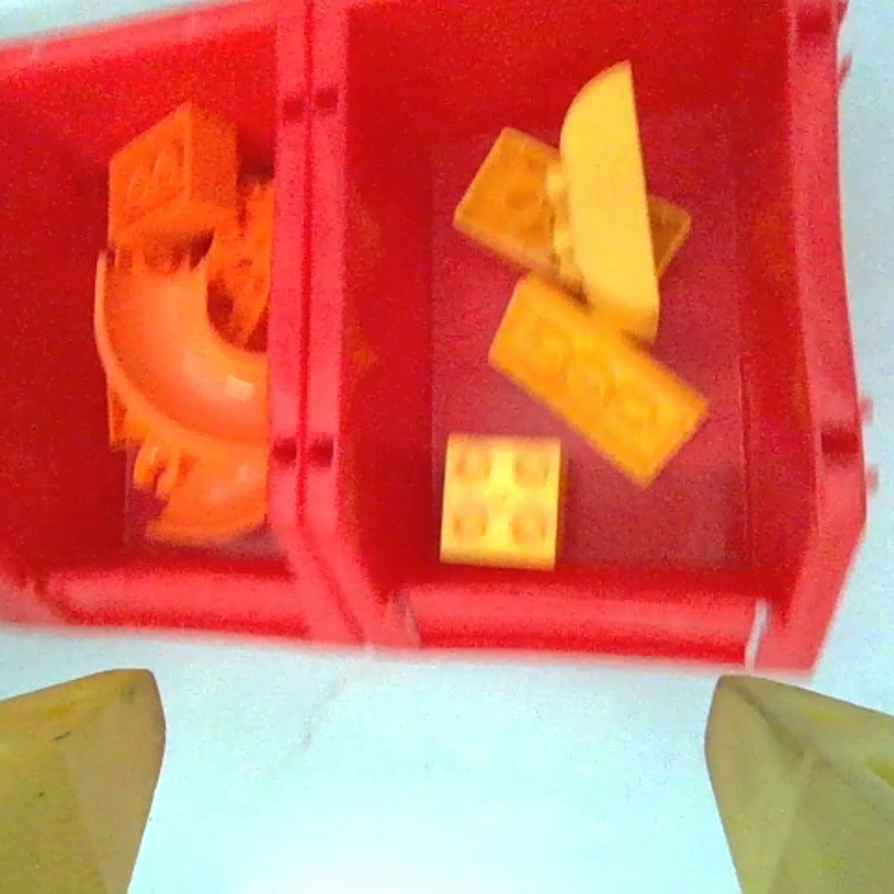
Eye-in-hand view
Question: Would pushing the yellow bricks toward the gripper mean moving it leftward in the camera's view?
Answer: yes

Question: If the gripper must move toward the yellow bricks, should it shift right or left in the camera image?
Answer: right

